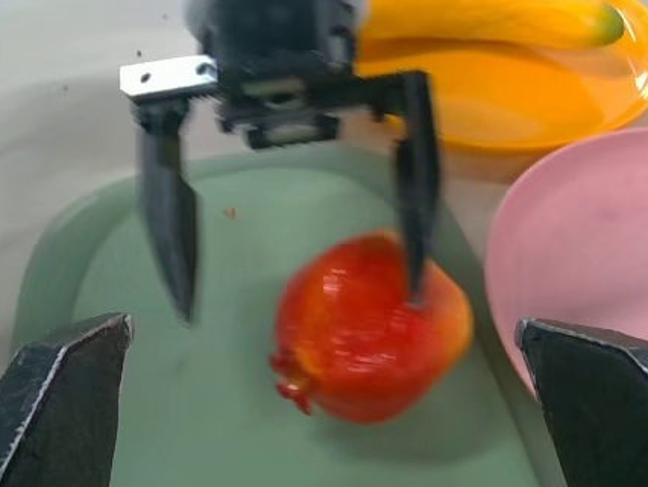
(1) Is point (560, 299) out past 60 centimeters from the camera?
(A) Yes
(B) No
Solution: (B) No
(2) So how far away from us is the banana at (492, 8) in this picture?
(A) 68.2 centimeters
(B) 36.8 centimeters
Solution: (B) 36.8 centimeters
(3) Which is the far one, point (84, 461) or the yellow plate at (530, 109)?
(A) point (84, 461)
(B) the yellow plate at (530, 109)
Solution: (B) the yellow plate at (530, 109)
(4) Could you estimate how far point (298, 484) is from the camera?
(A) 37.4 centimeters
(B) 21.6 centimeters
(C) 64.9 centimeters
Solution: (B) 21.6 centimeters
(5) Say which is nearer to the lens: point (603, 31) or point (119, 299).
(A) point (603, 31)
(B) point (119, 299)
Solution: (B) point (119, 299)
